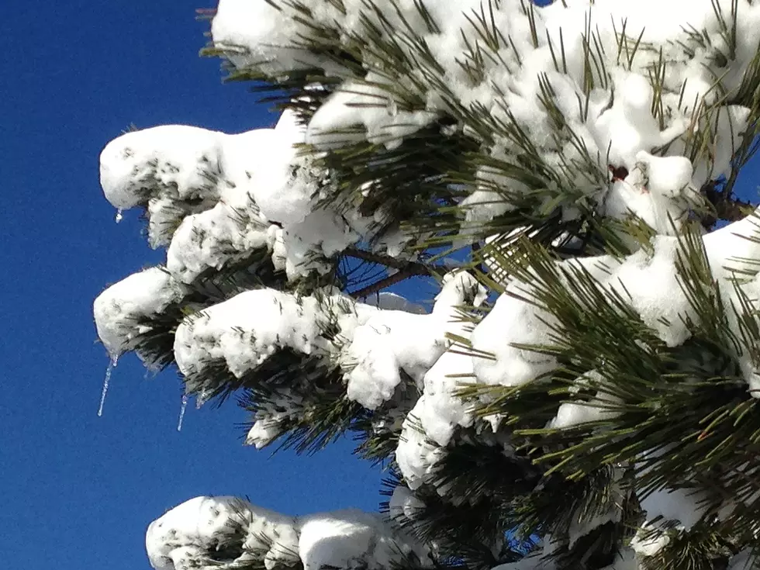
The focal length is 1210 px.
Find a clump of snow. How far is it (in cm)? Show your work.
Pixel: (250, 330)
Edges: (174, 347), (329, 315)
Apparent span = √((329 − 174)² + (347 − 315)²) = 158 px
True span ≈ 16.2 cm
Depth = focal length × true span / apparent span = 1210 × 16.2 / 158 = 124.1 cm
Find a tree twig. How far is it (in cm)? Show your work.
Pixel: (392, 280)
Edges: (352, 296), (425, 267)
Apparent span = √((425 − 352)² + (296 − 267)²) = 79 px
True span ≈ 8.4 cm
Depth = focal length × true span / apparent span = 1210 × 8.4 / 79 = 128.7 cm
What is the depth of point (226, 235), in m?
1.276
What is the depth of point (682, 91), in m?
0.835
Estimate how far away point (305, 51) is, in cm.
87.7
